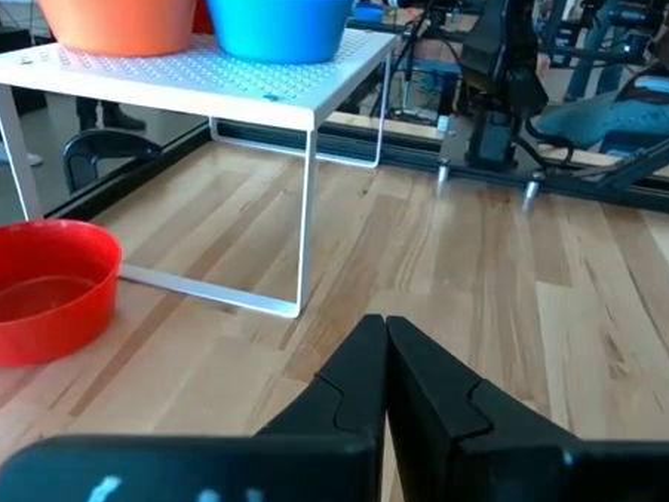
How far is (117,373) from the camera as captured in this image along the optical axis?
0.309m

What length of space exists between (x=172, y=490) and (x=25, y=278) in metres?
0.406

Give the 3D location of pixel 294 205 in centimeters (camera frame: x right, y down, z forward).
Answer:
(-4.3, -4.8, 52.1)

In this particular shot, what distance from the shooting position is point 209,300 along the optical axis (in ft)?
1.238

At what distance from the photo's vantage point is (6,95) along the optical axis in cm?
34.2

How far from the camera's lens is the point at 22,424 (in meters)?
0.273

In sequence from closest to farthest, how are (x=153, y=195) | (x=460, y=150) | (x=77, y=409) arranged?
(x=77, y=409), (x=153, y=195), (x=460, y=150)

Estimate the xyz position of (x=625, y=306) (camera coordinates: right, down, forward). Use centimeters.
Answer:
(24.8, 4.8, 40.0)

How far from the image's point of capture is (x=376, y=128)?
0.697 meters

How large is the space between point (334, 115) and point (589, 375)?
534 millimetres

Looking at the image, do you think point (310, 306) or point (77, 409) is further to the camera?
point (310, 306)

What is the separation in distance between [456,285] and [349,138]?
31.5cm

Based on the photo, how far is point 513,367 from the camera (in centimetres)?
33.3

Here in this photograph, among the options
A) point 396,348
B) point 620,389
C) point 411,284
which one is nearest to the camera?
point 396,348

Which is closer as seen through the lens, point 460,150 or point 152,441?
point 152,441

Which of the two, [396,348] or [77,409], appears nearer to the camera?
[396,348]

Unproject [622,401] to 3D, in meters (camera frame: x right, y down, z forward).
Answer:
(0.192, 0.100, 0.310)

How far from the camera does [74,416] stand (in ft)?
0.918

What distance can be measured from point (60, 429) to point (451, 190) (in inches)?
18.09

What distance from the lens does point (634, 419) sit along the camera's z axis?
0.979ft

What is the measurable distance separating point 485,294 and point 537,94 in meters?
0.276

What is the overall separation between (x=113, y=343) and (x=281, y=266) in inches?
5.82

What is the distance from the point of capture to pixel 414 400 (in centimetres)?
7.7
